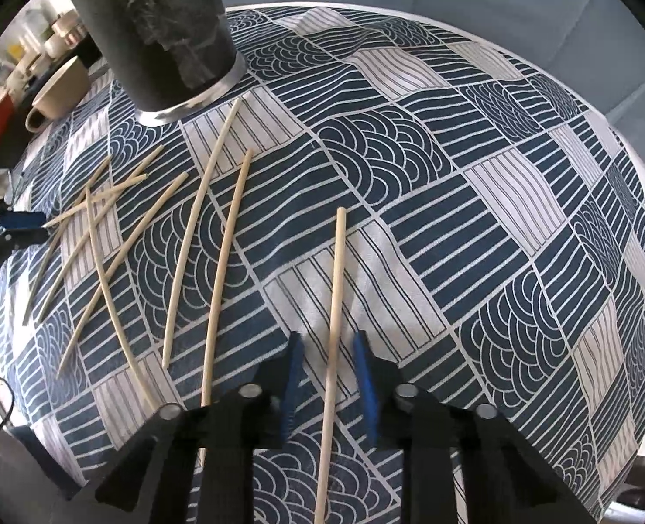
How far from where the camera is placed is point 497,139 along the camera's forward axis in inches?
6.58

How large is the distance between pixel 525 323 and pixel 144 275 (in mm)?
239

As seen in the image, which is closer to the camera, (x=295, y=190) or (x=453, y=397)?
(x=453, y=397)

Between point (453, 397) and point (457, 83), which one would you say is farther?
point (457, 83)

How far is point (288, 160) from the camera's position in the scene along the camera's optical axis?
0.16 metres

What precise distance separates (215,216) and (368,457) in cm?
16.0

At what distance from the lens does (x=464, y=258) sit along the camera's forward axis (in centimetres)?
13.9

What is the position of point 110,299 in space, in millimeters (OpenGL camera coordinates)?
(-142, -23, -137)

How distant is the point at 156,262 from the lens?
0.14m

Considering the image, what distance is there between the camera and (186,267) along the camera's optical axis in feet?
0.47

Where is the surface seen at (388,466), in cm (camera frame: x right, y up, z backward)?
(3.5, -10.7, -10.8)

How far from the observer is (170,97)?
0.16 metres

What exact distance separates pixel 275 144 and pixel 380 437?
170 millimetres

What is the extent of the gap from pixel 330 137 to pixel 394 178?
0.167 feet

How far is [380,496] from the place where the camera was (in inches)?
4.04

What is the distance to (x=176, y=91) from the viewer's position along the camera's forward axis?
158 mm
